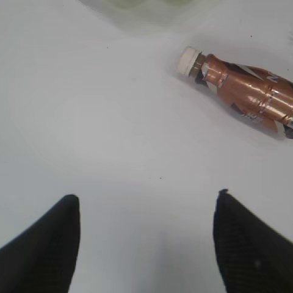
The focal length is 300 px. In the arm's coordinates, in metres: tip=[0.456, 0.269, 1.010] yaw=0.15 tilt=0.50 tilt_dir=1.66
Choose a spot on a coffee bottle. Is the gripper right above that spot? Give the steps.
Coffee bottle: at (257, 98)
Spot straight below the gripper: (137, 189)
Offset right in the image ~ 0.130 m
Offset up in the image ~ 0.102 m
Image right, in the arm's axes = (cos(yaw), sin(yaw)) = (cos(0.15), sin(0.15)) = (0.989, 0.149)
Image up, in the arm's axes = (-sin(yaw), cos(yaw)) = (-0.149, 0.989)
Move = offset right * image right + offset up * image up = 0.130 * (0.989, 0.149) + 0.102 * (-0.149, 0.989) = (0.113, 0.120) m
Target = tip + move = (0.456, 0.269) + (0.113, 0.120) = (0.569, 0.389) m
Distance to move = sqrt(0.113**2 + 0.120**2) = 0.165 m
Lined up (within 0.02 m)? 0.165 >= 0.02, so no
